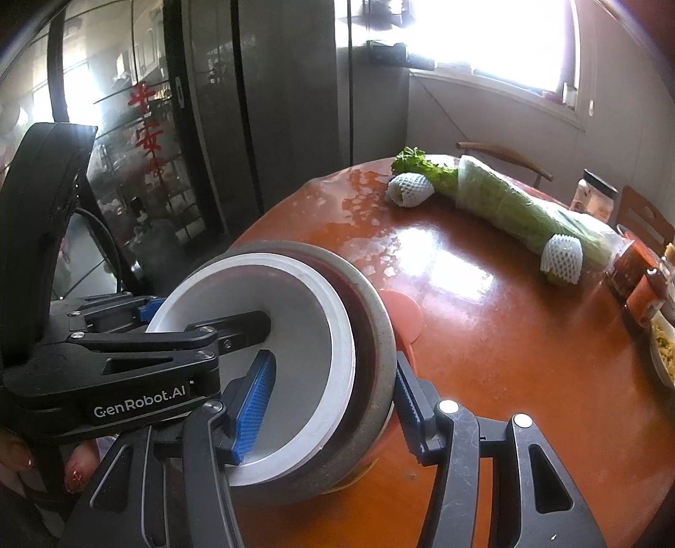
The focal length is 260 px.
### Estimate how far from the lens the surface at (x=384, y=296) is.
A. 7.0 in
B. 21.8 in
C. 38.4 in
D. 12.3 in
A. 7.0 in

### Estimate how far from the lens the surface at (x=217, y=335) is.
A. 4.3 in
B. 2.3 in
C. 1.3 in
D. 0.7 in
A. 4.3 in

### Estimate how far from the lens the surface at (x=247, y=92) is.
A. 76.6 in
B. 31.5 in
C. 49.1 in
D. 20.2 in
B. 31.5 in

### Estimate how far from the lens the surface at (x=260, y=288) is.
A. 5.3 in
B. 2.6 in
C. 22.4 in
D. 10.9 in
A. 5.3 in

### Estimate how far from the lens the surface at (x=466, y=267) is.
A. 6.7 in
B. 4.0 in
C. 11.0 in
C. 11.0 in

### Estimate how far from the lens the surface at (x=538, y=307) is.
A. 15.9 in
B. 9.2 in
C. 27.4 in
B. 9.2 in

